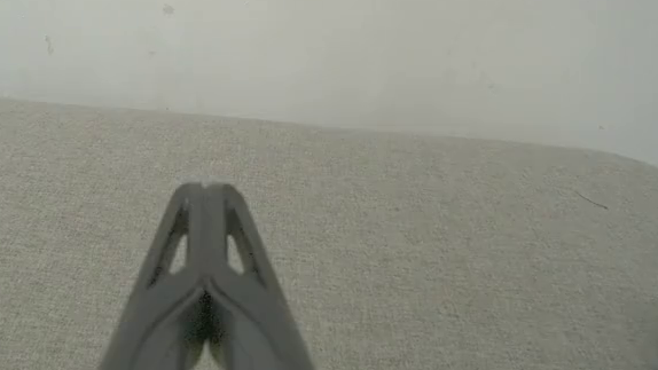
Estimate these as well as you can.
In camera coordinates, pixel column 57, row 166 has a depth of 341 millimeters.
Seen from the camera, pixel column 107, row 143 lies at a depth of 373 millimeters.
The straight-line distance between pixel column 370, row 61 and pixel column 241, row 172 is 240 millimeters.
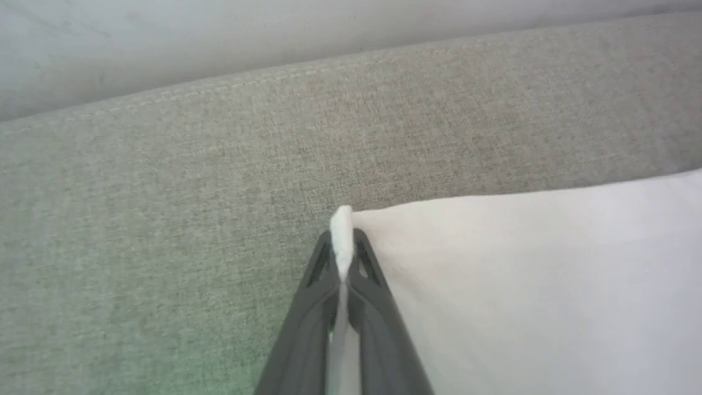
In camera coordinates, pixel column 406, row 68 has a depth of 136 millimeters.
Seen from the camera, pixel column 78, row 120 lies at a depth of 127 millimeters.
The straight-line distance between pixel column 330, row 112 and pixel column 94, row 261 is 103 millimeters.
